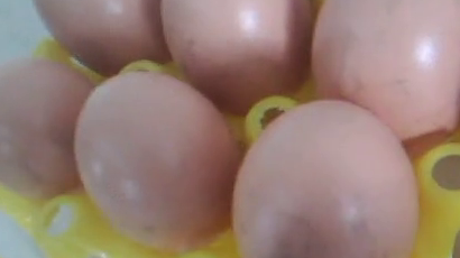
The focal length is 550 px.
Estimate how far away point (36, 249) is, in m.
0.221
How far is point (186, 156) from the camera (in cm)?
13.8
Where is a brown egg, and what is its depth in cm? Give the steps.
Location: (21, 108)
Edges: (14, 190), (32, 59)
Apparent size = √((32 - 14)² + (190 - 59)²) = 132 px
Physical size ≈ 4.1 cm
Distance from the camera = focal length · physical size / apparent size = 550 · 4.1 / 132 = 17.1 cm
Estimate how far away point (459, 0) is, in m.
0.130
